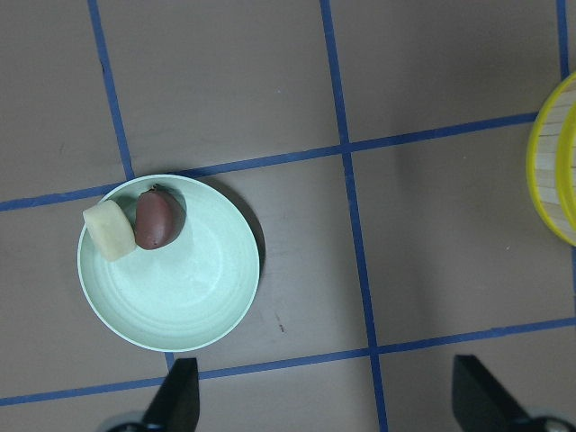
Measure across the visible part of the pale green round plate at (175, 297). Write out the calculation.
Real size ≈ 20.1 cm
Opposite edges: (121, 335), (216, 191)
Size in the image = √((216 - 121)² + (335 - 191)²) = 173 px
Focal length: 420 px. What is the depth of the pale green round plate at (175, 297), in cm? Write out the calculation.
Depth = focal length · real size / size in the image = 420 · 20.1 / 173 = 48.8 cm
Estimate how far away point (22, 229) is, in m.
0.485
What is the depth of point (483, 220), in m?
0.471
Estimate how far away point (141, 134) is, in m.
0.466
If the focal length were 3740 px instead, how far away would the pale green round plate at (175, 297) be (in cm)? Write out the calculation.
Depth = focal length · real size / size in the image = 3740 · 20.1 / 173 = 434.5 cm
